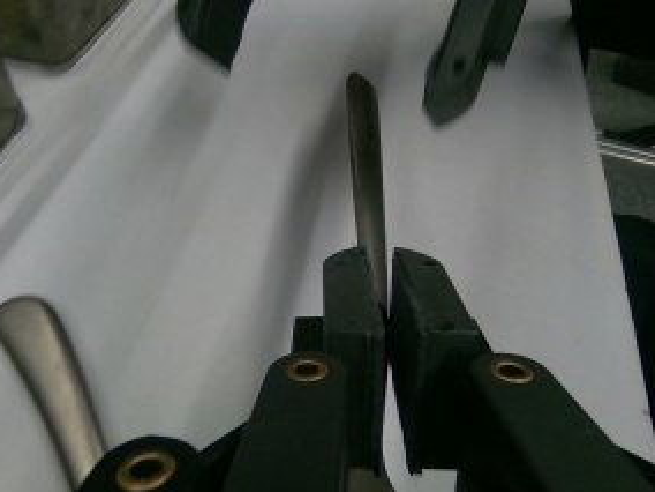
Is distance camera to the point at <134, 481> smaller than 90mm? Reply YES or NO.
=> YES
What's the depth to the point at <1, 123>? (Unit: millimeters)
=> 203
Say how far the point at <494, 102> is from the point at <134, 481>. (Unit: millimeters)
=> 254
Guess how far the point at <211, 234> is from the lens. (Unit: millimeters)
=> 192
